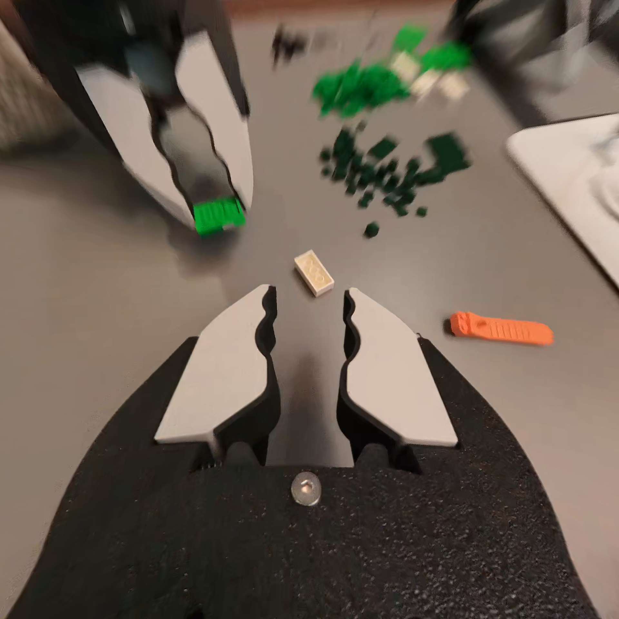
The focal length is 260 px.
The white brick seen at [314, 272] is at a depth of 19.6 cm.
The point at [588, 211] is at a depth of 23.3 cm.
The point at [451, 162] is at a depth of 25.4 cm.
The point at [392, 14] is at a depth of 36.6 cm.
The point at [54, 14] is at a depth of 12.3 cm.
